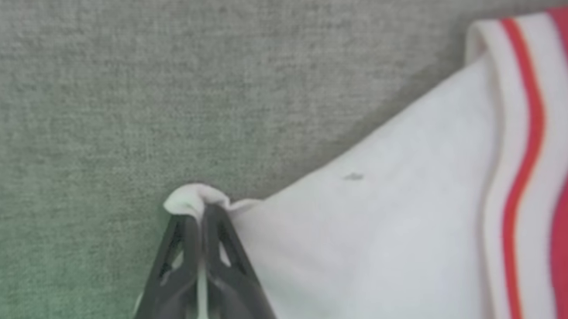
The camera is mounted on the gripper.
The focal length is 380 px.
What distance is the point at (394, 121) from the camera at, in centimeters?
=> 11.9 cm.
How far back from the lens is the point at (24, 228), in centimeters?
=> 9.3 cm.
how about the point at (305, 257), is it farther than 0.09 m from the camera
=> Yes.
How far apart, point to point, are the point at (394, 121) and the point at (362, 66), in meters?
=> 0.018 m.
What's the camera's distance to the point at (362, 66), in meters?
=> 0.118 m.
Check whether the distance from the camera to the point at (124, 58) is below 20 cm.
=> Yes.
